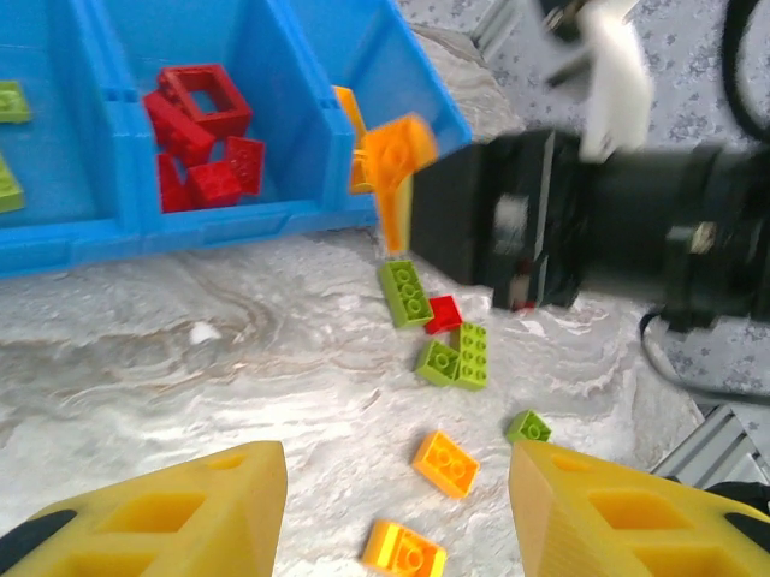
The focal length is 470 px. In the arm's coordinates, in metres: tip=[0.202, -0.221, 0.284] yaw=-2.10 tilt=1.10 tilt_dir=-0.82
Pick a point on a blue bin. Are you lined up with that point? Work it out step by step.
Blue bin: at (87, 59)
Going straight down, the gripper lands at: (187, 552)
Error right in the image: about -0.138 m
Error up in the image: about 0.261 m
Image right, in the arm's axes = (cos(yaw), sin(yaw)) = (cos(-2.10), sin(-2.10)) = (-0.505, -0.863)
Image up, in the arm's axes = (-sin(yaw), cos(yaw)) = (0.863, -0.505)
Move = error right * image right + error up * image up = -0.138 * (-0.505, -0.863) + 0.261 * (0.863, -0.505) = (0.295, -0.013) m
New position = tip + move = (0.202, -0.221) + (0.295, -0.013) = (0.497, -0.234) m
Distance to move = sqrt(0.295^2 + (-0.013)^2) = 0.295 m
Lined up (within 0.02 m)? 0.295 >= 0.02, so no
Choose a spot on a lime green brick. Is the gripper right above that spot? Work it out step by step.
Lime green brick: at (410, 309)
Going straight down, the gripper lands at: (187, 552)
Error right in the image: about 0.150 m
Error up in the image: about 0.206 m
Image right, in the arm's axes = (cos(yaw), sin(yaw)) = (cos(-2.10), sin(-2.10)) = (-0.505, -0.863)
Image up, in the arm's axes = (-sin(yaw), cos(yaw)) = (0.863, -0.505)
Move = error right * image right + error up * image up = 0.150 * (-0.505, -0.863) + 0.206 * (0.863, -0.505) = (0.102, -0.233) m
New position = tip + move = (0.202, -0.221) + (0.102, -0.233) = (0.304, -0.454) m
Distance to move = sqrt(0.102^2 + (-0.233)^2) = 0.254 m
Lined up (within 0.02 m)? 0.254 >= 0.02, so no
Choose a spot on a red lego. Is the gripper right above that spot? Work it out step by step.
Red lego: at (177, 81)
Going straight down, the gripper lands at: (187, 552)
Error right in the image: about -0.098 m
Error up in the image: about 0.360 m
Image right, in the arm's axes = (cos(yaw), sin(yaw)) = (cos(-2.10), sin(-2.10)) = (-0.505, -0.863)
Image up, in the arm's axes = (-sin(yaw), cos(yaw)) = (0.863, -0.505)
Move = error right * image right + error up * image up = -0.098 * (-0.505, -0.863) + 0.360 * (0.863, -0.505) = (0.360, -0.097) m
New position = tip + move = (0.202, -0.221) + (0.360, -0.097) = (0.562, -0.318) m
Distance to move = sqrt(0.360^2 + (-0.097)^2) = 0.373 m
Lined up (within 0.02 m)? 0.373 >= 0.02, so no
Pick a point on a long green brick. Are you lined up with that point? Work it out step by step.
Long green brick: at (469, 339)
Going straight down, the gripper lands at: (187, 552)
Error right in the image: about 0.217 m
Error up in the image: about 0.192 m
Image right, in the arm's axes = (cos(yaw), sin(yaw)) = (cos(-2.10), sin(-2.10)) = (-0.505, -0.863)
Image up, in the arm's axes = (-sin(yaw), cos(yaw)) = (0.863, -0.505)
Move = error right * image right + error up * image up = 0.217 * (-0.505, -0.863) + 0.192 * (0.863, -0.505) = (0.056, -0.284) m
New position = tip + move = (0.202, -0.221) + (0.056, -0.284) = (0.258, -0.505) m
Distance to move = sqrt(0.056^2 + (-0.284)^2) = 0.289 m
Lined up (within 0.02 m)? 0.289 >= 0.02, so no
